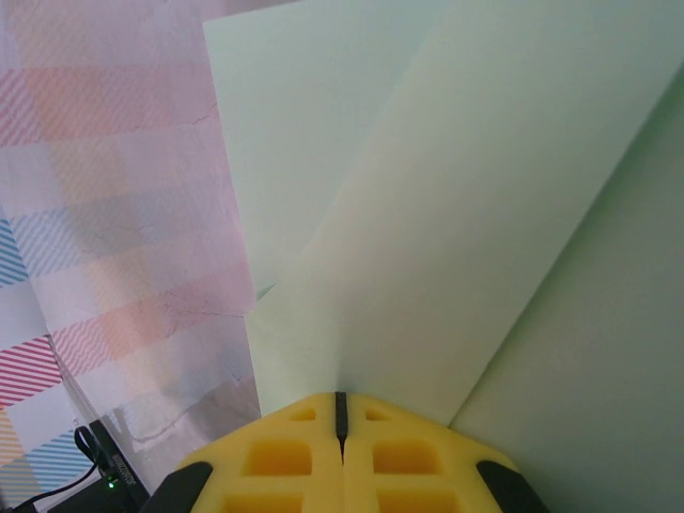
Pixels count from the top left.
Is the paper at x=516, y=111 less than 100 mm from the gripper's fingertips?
Yes.
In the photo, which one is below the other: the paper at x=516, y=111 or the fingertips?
The fingertips.
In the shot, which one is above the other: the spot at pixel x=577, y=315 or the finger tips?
The spot at pixel x=577, y=315.
